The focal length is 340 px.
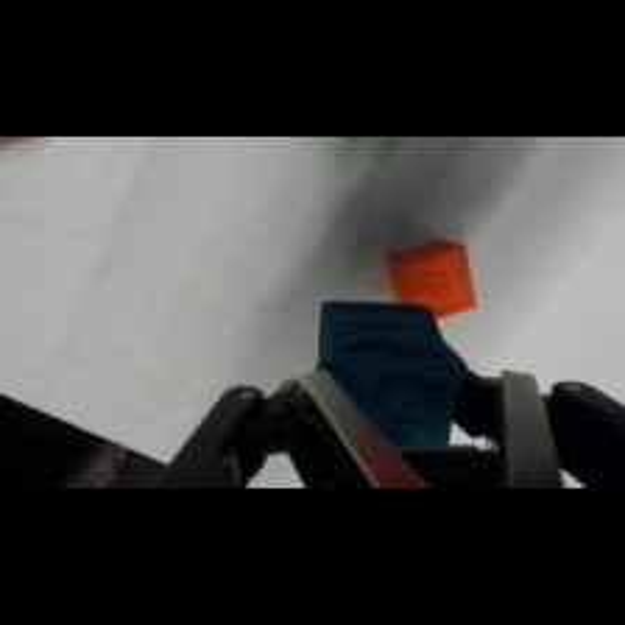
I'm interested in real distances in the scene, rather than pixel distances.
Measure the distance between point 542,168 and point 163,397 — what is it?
1.412 ft

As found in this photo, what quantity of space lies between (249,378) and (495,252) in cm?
27.4

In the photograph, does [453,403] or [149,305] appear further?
[149,305]

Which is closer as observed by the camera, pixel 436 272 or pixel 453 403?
pixel 453 403

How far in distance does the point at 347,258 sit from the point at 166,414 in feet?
0.842

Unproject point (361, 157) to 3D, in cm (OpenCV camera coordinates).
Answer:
(4.2, -13.9, 29.4)

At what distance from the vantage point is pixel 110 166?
11.49 inches

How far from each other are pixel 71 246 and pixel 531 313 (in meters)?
0.449

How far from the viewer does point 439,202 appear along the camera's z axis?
0.307 metres

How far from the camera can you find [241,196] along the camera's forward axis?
0.302m

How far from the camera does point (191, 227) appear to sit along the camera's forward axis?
30.9cm

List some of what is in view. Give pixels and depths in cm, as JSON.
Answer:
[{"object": "blue cube", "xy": [392, 375], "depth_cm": 12.5}, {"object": "orange cube", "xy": [431, 277], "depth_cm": 27.6}]

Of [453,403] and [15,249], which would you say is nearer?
[453,403]

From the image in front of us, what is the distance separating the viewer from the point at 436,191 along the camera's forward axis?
30.4cm

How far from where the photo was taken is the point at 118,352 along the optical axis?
0.344 meters

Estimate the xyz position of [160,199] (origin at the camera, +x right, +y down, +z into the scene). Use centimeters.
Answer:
(-13.7, -10.5, 30.1)

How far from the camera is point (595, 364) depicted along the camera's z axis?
0.360m

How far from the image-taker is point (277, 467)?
393 mm
